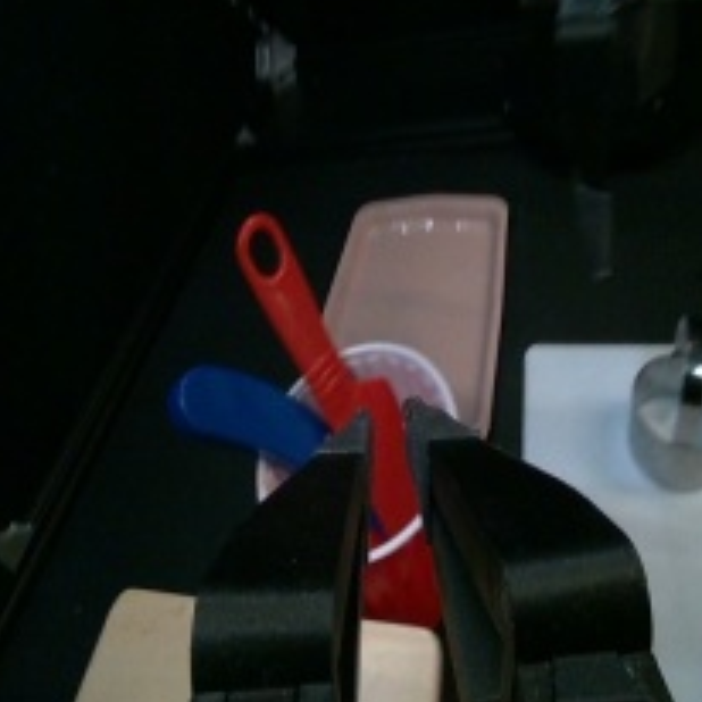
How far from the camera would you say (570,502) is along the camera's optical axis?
3.32 inches

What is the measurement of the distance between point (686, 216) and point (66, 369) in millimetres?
497

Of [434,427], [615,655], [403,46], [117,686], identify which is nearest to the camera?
[615,655]

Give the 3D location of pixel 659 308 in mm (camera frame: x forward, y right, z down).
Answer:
(365, 219, -23)

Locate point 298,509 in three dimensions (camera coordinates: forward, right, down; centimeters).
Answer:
(9.2, -0.9, 2.0)

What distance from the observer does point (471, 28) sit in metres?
0.637

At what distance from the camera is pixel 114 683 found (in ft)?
0.719

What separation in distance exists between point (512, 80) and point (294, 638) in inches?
21.80

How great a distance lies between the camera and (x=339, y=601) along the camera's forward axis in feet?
0.246

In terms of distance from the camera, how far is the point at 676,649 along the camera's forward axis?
25.6 centimetres

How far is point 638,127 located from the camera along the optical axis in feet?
1.444

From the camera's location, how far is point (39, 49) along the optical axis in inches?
15.51

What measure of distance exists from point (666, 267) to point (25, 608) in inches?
19.40

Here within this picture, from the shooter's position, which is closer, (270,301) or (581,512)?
(581,512)

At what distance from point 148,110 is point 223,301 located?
0.149 meters

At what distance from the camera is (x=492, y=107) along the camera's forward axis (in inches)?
21.26

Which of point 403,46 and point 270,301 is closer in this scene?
point 270,301

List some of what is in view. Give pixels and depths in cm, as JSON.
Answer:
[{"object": "red knife", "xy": [287, 298], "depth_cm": 25.2}, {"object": "pink tray", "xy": [417, 264], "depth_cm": 45.4}, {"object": "blue knife", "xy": [250, 420], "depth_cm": 24.3}]
